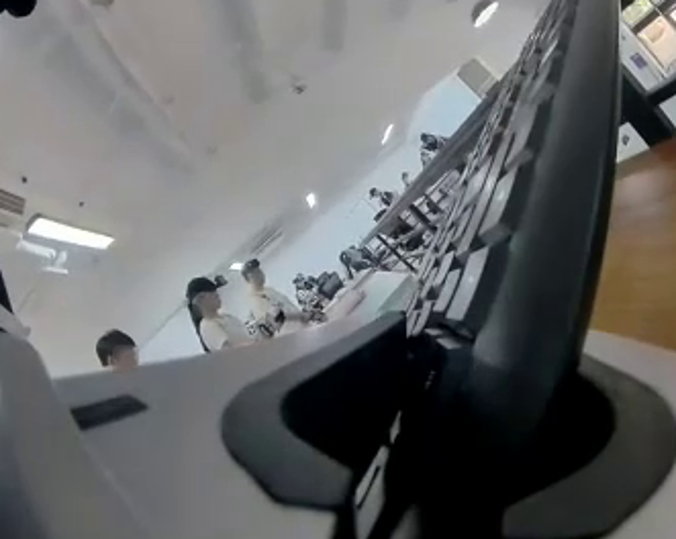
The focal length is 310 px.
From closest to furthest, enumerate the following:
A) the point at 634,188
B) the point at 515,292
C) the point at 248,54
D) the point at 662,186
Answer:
the point at 515,292 < the point at 662,186 < the point at 634,188 < the point at 248,54

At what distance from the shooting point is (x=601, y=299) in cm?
27.4

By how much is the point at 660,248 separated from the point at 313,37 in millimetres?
4674

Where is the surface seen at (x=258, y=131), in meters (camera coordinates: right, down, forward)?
(-1.287, -1.959, 4.498)

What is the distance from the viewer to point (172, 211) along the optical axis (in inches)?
182.88

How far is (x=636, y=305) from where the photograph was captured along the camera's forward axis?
0.217 metres

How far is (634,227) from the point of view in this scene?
0.277 meters

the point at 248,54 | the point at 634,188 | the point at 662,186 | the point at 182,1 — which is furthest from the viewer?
the point at 248,54

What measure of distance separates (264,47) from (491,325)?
4.324 meters

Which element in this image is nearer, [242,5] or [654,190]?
[654,190]

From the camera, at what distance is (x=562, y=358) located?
0.059 meters

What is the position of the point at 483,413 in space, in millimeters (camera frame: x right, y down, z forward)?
(33, 38, 73)

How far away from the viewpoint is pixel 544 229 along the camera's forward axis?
0.214ft

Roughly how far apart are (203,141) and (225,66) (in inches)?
47.19

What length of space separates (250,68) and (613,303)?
4367mm

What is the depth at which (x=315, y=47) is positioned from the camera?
3.841 metres

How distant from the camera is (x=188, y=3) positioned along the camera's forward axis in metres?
2.222

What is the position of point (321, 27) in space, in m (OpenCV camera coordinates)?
(-0.457, -3.195, 3.509)

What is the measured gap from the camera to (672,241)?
0.203 meters

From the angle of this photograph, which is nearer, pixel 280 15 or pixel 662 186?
pixel 662 186

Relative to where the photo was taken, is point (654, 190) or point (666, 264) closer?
point (666, 264)

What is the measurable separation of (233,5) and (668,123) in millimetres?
3693

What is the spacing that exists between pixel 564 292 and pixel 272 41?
4356 millimetres
